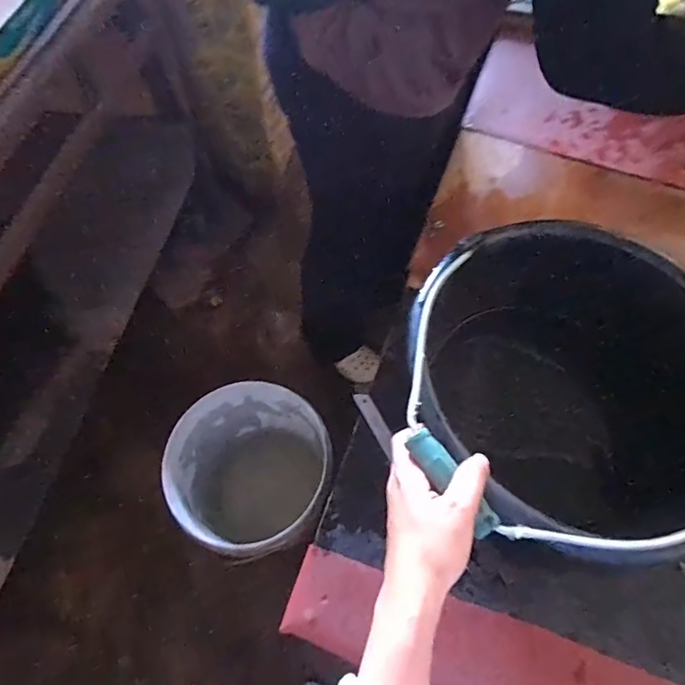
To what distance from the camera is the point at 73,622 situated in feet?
3.31

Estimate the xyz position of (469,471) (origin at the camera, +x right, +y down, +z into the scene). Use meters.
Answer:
(0.083, 0.084, 0.321)

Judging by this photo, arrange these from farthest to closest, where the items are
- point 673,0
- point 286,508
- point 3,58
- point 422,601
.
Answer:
point 286,508
point 3,58
point 673,0
point 422,601

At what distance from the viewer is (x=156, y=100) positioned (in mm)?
1115

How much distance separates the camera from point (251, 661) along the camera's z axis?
1.14 m

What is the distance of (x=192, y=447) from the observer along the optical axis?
1.05 m

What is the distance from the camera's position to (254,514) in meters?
1.15

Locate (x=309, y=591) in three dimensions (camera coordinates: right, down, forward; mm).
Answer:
(-35, 259, 512)

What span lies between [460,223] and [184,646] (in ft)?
3.55

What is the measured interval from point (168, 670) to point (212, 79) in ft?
4.52

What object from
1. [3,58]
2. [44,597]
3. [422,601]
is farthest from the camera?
[44,597]

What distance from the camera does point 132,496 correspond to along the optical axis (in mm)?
1116

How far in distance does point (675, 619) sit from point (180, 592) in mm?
989

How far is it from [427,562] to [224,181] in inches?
48.43

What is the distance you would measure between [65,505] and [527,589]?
0.90 metres

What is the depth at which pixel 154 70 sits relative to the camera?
1087 mm

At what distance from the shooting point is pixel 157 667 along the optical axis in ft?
3.53

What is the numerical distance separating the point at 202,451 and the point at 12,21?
2.715 ft

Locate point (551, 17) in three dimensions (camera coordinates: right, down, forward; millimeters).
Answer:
(200, -311, 471)

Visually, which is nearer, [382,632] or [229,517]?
[382,632]

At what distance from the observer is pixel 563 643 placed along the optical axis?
50.4 centimetres

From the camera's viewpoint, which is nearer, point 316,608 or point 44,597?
point 316,608
